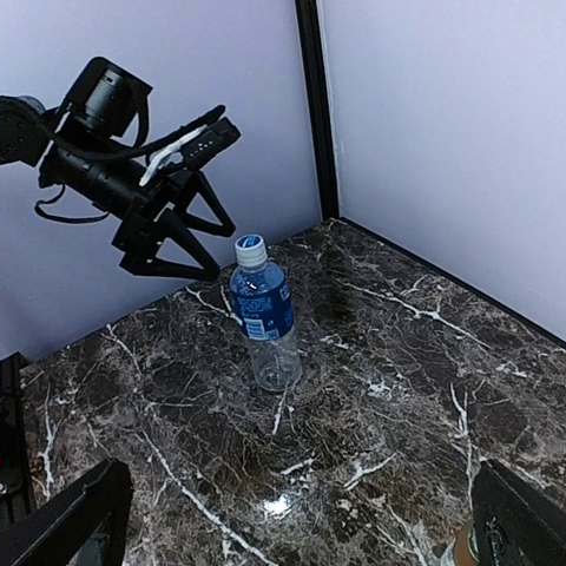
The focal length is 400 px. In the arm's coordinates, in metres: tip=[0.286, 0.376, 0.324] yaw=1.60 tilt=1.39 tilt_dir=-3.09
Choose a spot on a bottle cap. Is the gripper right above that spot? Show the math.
Bottle cap: pixel (249, 247)
Where the gripper would land: below the picture
Gap right in the picture ≈ -0.066 m
Gap up in the picture ≈ 0.304 m
Picture right, in the arm's axes = (cos(yaw), sin(yaw)) = (cos(1.60), sin(1.60)) = (-0.029, 1.000)
Picture up, in the arm's axes = (-sin(yaw), cos(yaw)) = (-1.000, -0.029)
Move = gap right × picture right + gap up × picture up = -0.066 × (-0.029, 1.000) + 0.304 × (-1.000, -0.029) = (-0.302, -0.075) m
Goal = tip + move = (0.286, 0.376) + (-0.302, -0.075) = (-0.016, 0.301) m
Length of the move = √((-0.302)² + (-0.075)²) = 0.311 m
Lined up (within 0.02 m)? 0.311 ≥ 0.02, so no
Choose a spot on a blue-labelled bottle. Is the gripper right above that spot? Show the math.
Blue-labelled bottle: pixel (262, 305)
Where the gripper would land: below the picture
Gap right in the picture ≈ -0.061 m
Gap up in the picture ≈ 0.283 m
Picture right, in the arm's axes = (cos(yaw), sin(yaw)) = (cos(1.60), sin(1.60)) = (-0.029, 1.000)
Picture up, in the arm's axes = (-sin(yaw), cos(yaw)) = (-1.000, -0.029)
Move = gap right × picture right + gap up × picture up = -0.061 × (-0.029, 1.000) + 0.283 × (-1.000, -0.029) = (-0.281, -0.069) m
Goal = tip + move = (0.286, 0.376) + (-0.281, -0.069) = (0.005, 0.307) m
Length of the move = √((-0.281)² + (-0.069)²) = 0.289 m
Lined up (within 0.02 m)? 0.289 ≥ 0.02, so no
